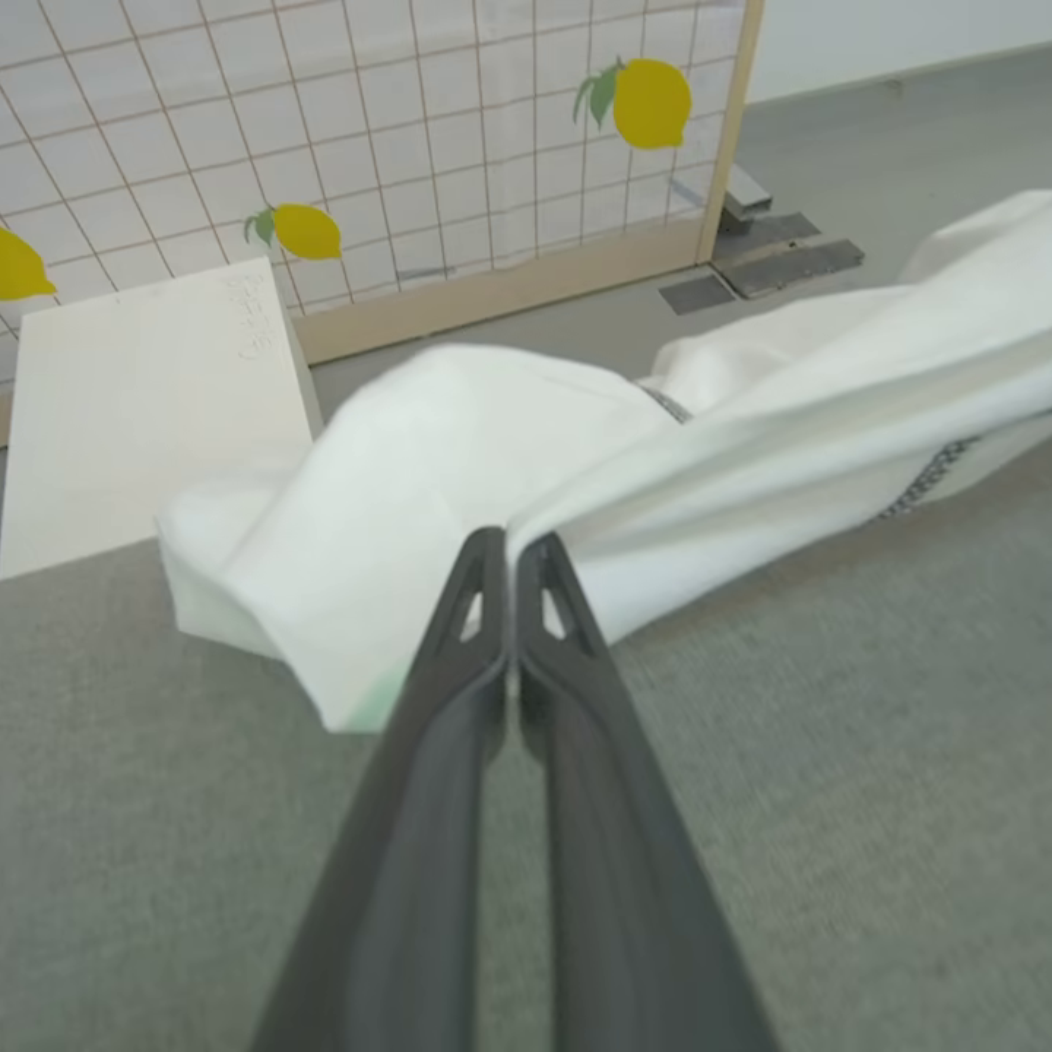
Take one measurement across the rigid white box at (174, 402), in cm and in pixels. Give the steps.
Real size ≈ 22.9 cm
Edge pixels: (10, 448), (306, 366)
Apparent size = √((306 − 10)² + (448 − 366)²) = 307 px
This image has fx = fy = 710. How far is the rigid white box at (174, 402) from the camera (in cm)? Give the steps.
Distance = focal length × real size / apparent size = 710 × 22.9 / 307 = 53.0 cm
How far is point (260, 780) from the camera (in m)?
0.163
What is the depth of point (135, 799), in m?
0.162
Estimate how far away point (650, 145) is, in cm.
68.3
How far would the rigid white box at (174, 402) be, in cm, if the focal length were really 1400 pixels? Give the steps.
Distance = focal length × real size / apparent size = 1400 × 22.9 / 307 = 104.4 cm
